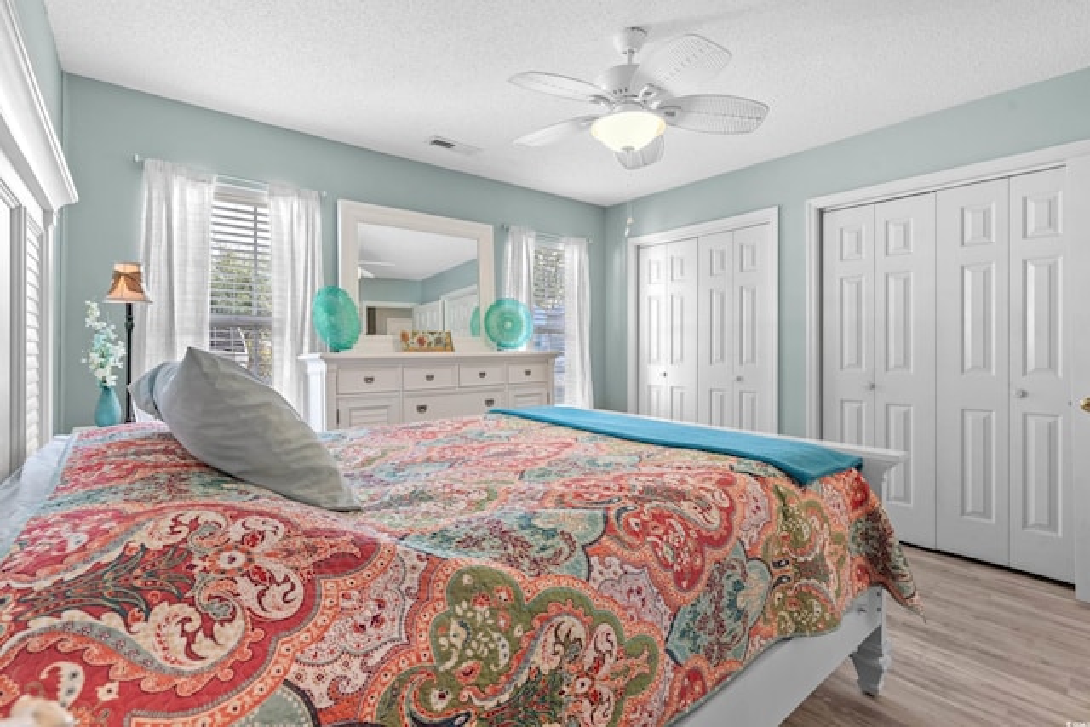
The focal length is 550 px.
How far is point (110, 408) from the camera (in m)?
2.438
